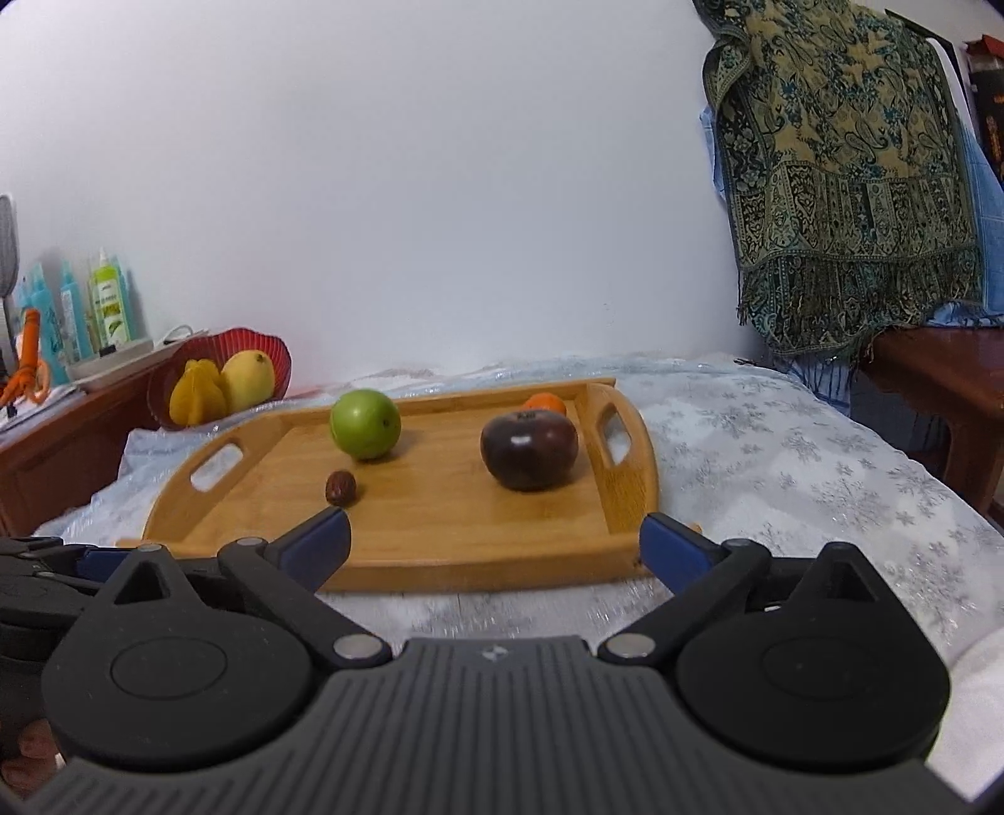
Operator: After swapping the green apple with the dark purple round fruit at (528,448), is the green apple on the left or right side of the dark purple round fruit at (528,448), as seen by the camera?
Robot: Right.
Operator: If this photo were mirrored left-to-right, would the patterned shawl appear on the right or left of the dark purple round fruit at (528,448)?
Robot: Left.
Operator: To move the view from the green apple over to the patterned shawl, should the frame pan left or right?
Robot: Right.
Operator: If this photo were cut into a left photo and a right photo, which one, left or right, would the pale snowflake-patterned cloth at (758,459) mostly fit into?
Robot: Right.
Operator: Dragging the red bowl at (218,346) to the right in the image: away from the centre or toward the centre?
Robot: Toward the centre.
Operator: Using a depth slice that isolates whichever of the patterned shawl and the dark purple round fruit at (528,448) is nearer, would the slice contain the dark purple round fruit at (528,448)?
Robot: Yes.
